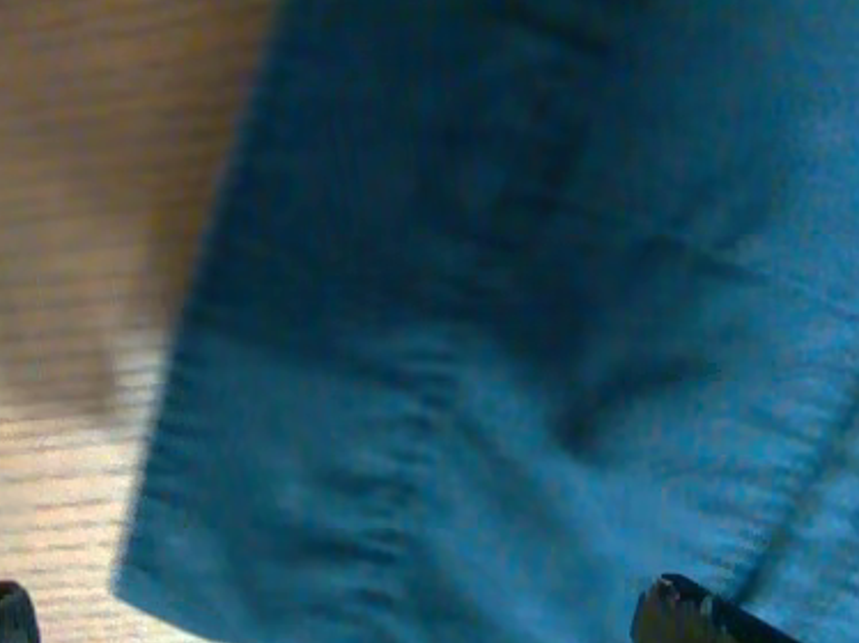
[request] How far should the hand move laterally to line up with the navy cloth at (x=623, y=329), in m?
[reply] 0.045 m to the right to line up with the navy cloth at (x=623, y=329).
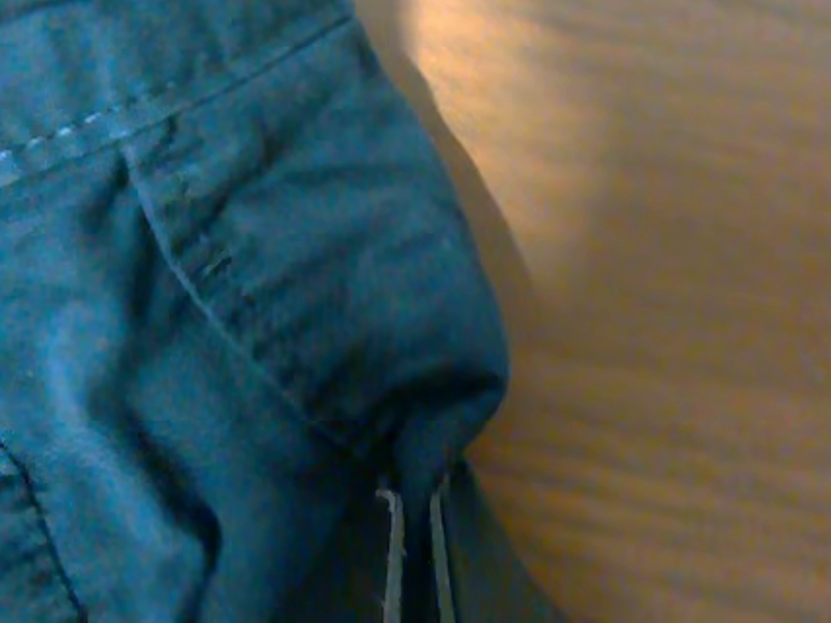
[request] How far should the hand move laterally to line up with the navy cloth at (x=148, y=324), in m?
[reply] 0.046 m to the left to line up with the navy cloth at (x=148, y=324).
